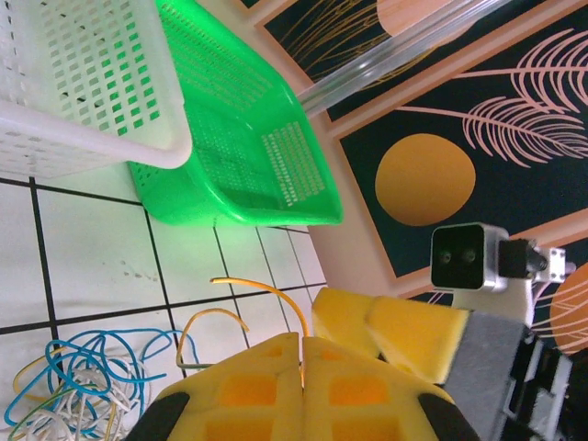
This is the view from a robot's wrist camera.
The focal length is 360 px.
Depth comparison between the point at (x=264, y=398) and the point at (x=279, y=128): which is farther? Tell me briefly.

My answer is the point at (x=279, y=128).

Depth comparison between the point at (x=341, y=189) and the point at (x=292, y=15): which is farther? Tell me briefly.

My answer is the point at (x=341, y=189).

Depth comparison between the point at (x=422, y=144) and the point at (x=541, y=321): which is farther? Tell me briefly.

My answer is the point at (x=422, y=144).

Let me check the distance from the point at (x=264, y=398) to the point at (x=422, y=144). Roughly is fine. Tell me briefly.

~70 centimetres

